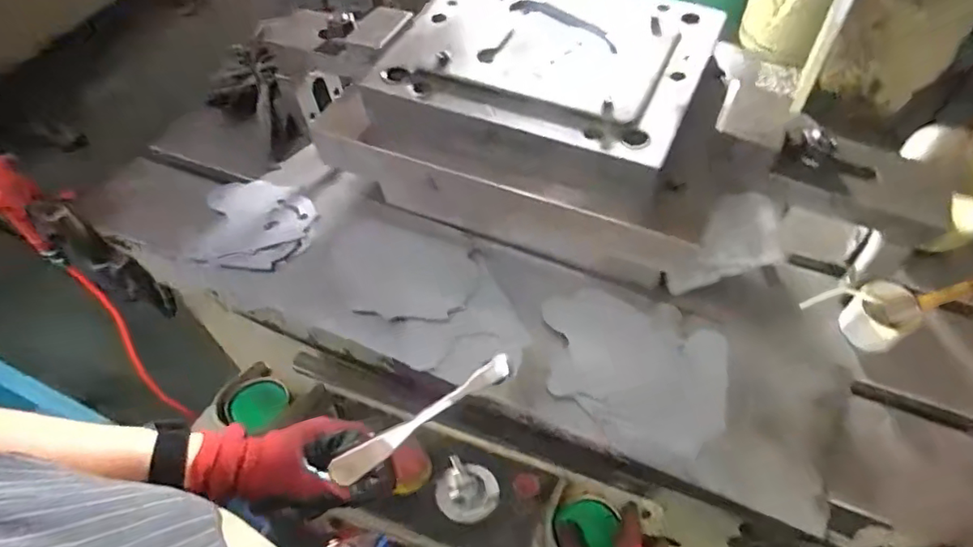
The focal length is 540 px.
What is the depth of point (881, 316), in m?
0.593
